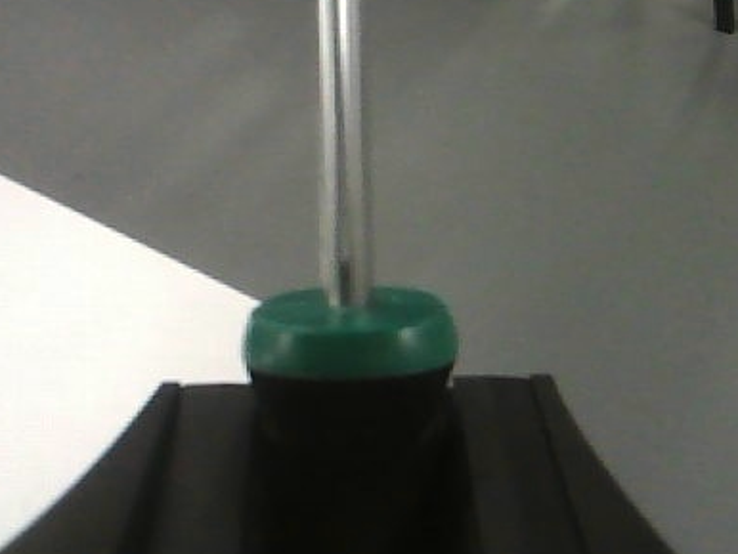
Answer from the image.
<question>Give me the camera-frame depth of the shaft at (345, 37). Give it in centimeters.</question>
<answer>11.1 centimeters.</answer>
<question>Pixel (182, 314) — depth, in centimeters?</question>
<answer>59.6 centimeters.</answer>
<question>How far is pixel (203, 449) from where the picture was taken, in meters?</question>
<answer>0.100 meters.</answer>
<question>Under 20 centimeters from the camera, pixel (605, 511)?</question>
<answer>Yep.</answer>
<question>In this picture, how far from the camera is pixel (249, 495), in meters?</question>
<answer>0.093 meters.</answer>
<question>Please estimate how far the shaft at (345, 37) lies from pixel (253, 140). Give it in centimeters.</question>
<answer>183.4 centimeters.</answer>
